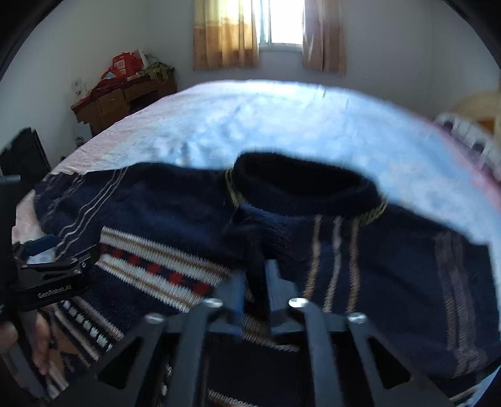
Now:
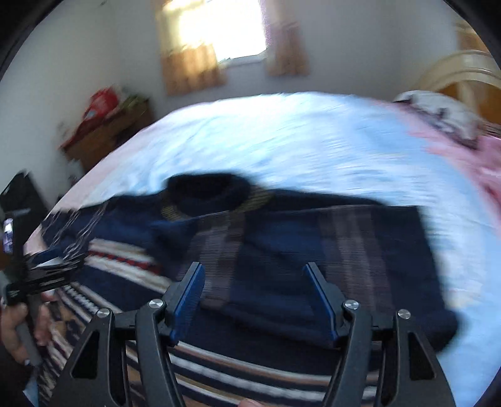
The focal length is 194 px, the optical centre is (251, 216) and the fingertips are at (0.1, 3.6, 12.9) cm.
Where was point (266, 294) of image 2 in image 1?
[393, 330]
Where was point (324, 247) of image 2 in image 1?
[440, 280]
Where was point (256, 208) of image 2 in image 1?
[370, 222]
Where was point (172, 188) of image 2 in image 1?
[242, 167]
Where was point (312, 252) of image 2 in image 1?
[432, 285]
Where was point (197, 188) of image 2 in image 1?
[278, 175]
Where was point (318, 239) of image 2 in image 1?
[435, 270]
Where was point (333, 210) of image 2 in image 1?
[443, 239]
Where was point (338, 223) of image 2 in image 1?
[448, 254]
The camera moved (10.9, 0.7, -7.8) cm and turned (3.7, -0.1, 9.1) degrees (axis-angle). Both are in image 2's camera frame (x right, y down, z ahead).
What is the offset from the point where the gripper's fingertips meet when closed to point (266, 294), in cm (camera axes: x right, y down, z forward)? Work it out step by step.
Match in image 1: (393, 330)
Lens distortion: too large to triangulate
Depth: about 15.8 cm
Right of the camera: about 1.3 cm
Down from the camera: about 6.7 cm
Offset = (right, down, depth) - fingertips = (1.3, 6.7, 15.8) - (0.1, 3.6, 12.9) = (1.2, 3.1, 2.9) cm
If I closed now, would that point be between the fingertips? no
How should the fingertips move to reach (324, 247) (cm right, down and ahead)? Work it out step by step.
Match in image 1: (440, 280)
Lens distortion: too large to triangulate
Depth: about 17.8 cm
Right of the camera: about 7.2 cm
Down from the camera: about 3.1 cm
Offset = (right, down, depth) - fingertips = (7.2, 3.1, 17.8) - (0.1, 3.6, 12.9) = (7.1, -0.5, 4.9) cm
If I closed now, would that point be between the fingertips? no
